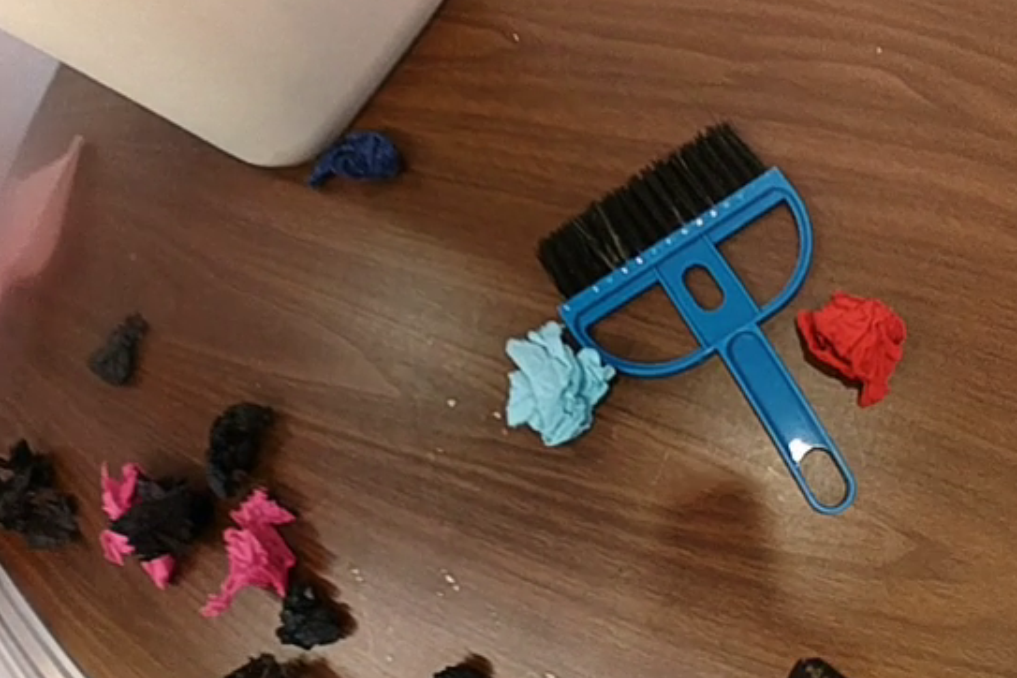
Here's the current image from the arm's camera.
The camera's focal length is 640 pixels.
Ignore everything else; how wide is the light blue wad @ (557, 384)? Use m. No need to be exact. Answer in JSON.
=> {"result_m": 0.04}
As seen in the photo, which lies farther from the camera: the red wad @ (854, 341) or the brush? Answer in JSON.
=> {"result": "brush"}
Quick check: how far is the light blue wad @ (557, 384) from the brush @ (692, 263)? Use m. No need to be exact. Answer in JSON.
=> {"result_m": 0.07}
From this vantage point, how far off is the light blue wad @ (557, 384)? Use m. No need to be exact. Answer in JSON.
=> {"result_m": 0.24}
